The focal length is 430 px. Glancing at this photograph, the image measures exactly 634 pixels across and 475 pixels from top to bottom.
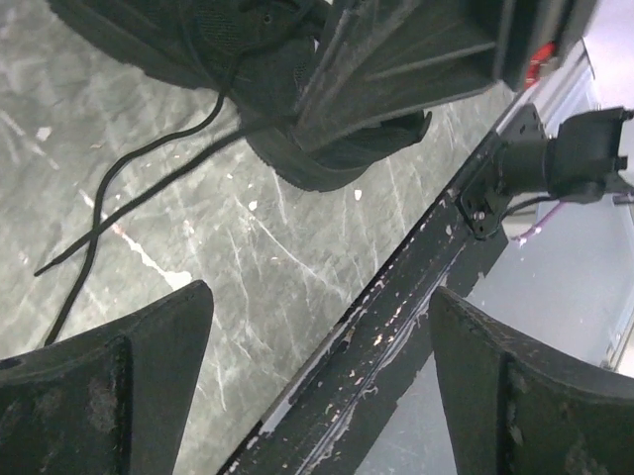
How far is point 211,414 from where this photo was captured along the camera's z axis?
32.8 centimetres

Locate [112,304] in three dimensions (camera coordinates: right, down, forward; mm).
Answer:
(-134, 44, 286)

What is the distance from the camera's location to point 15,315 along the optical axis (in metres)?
0.257

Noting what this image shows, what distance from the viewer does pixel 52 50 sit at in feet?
0.856

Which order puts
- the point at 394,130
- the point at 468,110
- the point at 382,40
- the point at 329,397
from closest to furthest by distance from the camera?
the point at 382,40
the point at 394,130
the point at 329,397
the point at 468,110

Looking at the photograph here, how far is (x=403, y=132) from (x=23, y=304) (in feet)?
0.835

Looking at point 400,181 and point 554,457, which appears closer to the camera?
point 554,457

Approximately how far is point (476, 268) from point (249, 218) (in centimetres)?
29.8

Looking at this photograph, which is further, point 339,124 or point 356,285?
point 356,285

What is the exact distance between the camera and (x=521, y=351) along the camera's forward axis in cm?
8.6

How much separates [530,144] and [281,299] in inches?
13.20

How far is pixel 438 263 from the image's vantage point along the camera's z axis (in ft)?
1.523

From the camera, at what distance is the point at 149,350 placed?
0.101 m

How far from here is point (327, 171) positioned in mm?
317

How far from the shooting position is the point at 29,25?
255 mm

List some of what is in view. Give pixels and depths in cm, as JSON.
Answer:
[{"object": "table", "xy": [101, 213], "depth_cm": 28.0}]

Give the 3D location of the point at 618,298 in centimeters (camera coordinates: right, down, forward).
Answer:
(56.1, 11.3, 76.1)

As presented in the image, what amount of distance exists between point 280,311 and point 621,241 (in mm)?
714
